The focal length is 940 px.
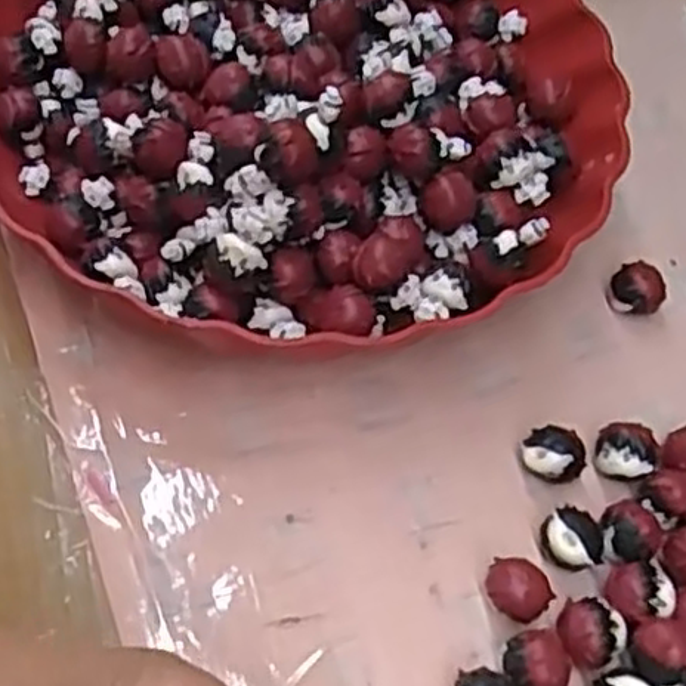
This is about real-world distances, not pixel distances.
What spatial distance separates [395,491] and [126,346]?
10.7cm

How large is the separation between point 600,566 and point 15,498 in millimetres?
188

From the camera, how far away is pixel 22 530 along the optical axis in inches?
11.33

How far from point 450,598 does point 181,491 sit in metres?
0.093

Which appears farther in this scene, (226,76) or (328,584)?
(226,76)

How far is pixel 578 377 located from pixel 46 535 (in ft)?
0.643

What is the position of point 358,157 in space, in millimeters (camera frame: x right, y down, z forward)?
(5, -65, 329)

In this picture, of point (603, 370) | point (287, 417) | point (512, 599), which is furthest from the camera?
point (603, 370)

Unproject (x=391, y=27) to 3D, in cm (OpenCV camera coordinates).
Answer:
(1.8, -12.3, 37.1)

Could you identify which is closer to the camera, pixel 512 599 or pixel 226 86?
pixel 512 599

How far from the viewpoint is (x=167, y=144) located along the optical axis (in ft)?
1.037

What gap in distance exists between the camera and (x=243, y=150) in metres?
0.304

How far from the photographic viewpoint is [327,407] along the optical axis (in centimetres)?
32.6

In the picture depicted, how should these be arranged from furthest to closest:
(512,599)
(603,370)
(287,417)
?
(603,370) → (287,417) → (512,599)

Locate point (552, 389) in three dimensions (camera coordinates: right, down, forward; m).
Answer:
(0.074, 0.017, 0.344)

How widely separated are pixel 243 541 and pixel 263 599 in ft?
0.064

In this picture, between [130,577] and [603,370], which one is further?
[603,370]

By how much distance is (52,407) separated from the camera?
315mm

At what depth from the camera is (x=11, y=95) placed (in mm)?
337

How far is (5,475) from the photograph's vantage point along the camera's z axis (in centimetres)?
29.7

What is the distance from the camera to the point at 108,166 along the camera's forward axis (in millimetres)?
336

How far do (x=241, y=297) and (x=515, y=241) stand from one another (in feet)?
0.314

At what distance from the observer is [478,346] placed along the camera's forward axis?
0.348 metres
